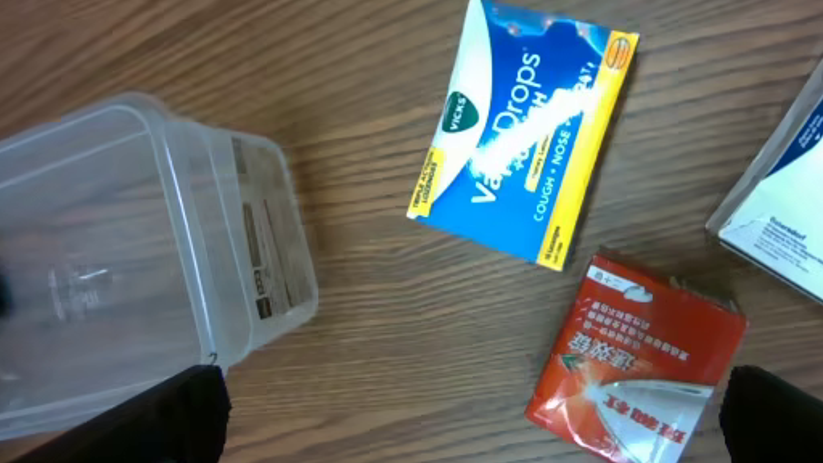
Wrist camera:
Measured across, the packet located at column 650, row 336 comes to 68 mm.
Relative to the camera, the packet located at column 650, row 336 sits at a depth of 230 mm.
